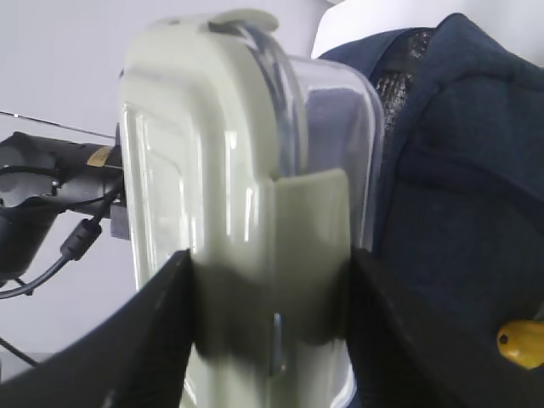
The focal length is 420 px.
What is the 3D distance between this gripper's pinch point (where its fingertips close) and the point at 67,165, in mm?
253

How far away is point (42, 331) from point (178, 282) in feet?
2.806

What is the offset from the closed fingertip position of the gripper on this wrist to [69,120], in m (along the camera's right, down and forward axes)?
(-0.342, -0.140, 0.584)

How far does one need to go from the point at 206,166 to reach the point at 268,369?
0.050m

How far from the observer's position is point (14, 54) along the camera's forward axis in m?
0.662

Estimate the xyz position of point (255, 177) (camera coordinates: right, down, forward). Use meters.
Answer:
(-0.004, -0.002, 0.089)

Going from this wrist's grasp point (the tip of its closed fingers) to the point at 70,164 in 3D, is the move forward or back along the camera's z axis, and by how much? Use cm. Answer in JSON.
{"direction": "forward", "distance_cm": 19.6}

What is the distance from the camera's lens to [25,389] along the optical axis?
2.36 inches

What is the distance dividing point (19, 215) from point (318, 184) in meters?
0.311

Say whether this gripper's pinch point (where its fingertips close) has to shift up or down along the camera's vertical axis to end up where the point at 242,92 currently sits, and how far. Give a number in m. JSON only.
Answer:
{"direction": "up", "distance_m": 0.047}

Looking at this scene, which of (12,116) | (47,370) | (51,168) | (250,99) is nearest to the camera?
(47,370)

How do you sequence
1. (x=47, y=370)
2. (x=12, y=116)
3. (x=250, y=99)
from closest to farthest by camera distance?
(x=47, y=370)
(x=250, y=99)
(x=12, y=116)

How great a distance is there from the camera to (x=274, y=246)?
9.0 cm

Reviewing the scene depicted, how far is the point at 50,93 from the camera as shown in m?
0.689

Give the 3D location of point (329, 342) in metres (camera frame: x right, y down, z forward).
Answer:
(0.014, 0.039, 0.106)

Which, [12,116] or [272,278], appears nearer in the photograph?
[272,278]

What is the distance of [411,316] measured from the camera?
0.269 feet

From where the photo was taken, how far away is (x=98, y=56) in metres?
0.691

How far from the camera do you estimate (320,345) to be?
0.343 ft

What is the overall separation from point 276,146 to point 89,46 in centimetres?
70.0

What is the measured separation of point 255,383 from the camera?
0.101 meters

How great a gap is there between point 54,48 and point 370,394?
740mm

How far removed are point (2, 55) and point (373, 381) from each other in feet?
2.508

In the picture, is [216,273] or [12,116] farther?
[12,116]

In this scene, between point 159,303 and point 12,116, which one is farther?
point 12,116

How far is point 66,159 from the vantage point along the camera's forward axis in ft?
1.046

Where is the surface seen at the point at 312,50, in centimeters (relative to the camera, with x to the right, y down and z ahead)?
(7.5, -27.0, 81.9)
